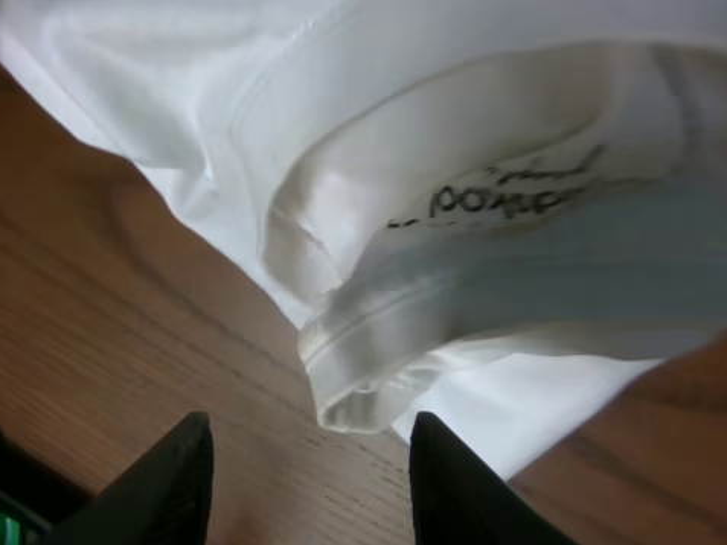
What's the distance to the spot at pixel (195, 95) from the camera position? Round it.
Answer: 17cm
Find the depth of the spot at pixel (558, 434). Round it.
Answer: 17cm
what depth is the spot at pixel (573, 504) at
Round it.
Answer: 18cm
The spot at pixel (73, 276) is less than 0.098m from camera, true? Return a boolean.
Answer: False
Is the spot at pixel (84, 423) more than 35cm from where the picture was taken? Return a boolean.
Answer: False
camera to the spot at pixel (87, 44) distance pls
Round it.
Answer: 17cm
